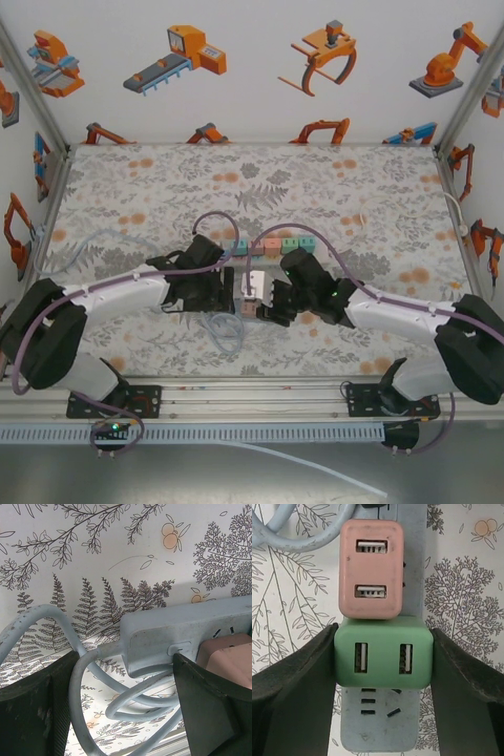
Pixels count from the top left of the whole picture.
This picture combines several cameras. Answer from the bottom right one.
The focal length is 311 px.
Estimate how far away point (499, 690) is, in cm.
7.4
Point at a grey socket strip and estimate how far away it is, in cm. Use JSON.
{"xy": [374, 725], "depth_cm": 16.6}
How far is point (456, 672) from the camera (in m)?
0.090
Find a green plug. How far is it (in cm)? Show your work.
Pixel: (384, 657)
Edge pixels: (335, 652), (432, 652)
Size in the image = 432 - 335 = 97 px
Actual size ≈ 3.8 cm
Distance = focal length · actual size / size in the image = 311 · 3.8 / 97 = 12.2 cm
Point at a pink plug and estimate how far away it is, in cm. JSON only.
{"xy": [370, 569], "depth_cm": 11.6}
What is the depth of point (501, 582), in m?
0.210
